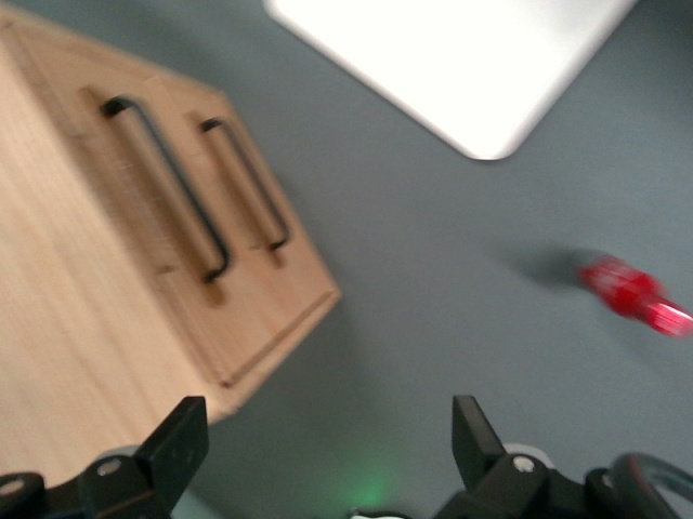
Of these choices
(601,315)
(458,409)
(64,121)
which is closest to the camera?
(458,409)

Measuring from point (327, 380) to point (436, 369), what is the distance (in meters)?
0.169

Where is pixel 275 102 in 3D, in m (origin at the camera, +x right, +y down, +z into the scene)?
(-0.104, -0.218, 0.573)

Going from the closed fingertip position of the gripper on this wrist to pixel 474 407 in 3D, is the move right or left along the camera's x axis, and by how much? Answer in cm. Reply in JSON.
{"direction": "right", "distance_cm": 4.7}

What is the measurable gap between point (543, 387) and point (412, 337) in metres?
0.192

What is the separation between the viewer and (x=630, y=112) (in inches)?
18.92

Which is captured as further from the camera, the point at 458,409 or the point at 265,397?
the point at 265,397

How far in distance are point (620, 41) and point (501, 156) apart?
174 millimetres

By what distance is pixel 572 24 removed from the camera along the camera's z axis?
0.473 meters

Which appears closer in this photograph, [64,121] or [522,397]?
[64,121]

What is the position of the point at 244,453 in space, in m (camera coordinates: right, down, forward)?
(-0.186, 0.337, 0.721)

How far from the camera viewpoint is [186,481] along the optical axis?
0.408 ft

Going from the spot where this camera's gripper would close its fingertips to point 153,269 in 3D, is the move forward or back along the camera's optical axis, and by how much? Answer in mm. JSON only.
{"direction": "forward", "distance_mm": 148}

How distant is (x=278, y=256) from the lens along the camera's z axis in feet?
1.629

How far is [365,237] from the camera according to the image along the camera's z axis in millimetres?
587

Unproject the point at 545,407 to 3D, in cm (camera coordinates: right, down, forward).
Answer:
(27.2, 20.6, 58.1)

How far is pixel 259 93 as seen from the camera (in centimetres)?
57.5

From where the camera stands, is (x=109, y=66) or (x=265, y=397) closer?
(x=109, y=66)

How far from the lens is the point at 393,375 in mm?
622

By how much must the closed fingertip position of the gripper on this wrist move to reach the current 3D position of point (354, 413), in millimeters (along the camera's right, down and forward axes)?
(15, 187, 496)

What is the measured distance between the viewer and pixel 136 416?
32.2 centimetres

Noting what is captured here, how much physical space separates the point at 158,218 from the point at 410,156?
1.096 ft

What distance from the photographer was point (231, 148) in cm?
50.6

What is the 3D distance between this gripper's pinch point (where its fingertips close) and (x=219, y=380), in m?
0.185

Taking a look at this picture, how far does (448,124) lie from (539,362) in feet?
1.126

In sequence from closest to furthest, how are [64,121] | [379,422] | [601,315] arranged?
[64,121], [601,315], [379,422]

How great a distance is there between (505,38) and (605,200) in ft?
0.757
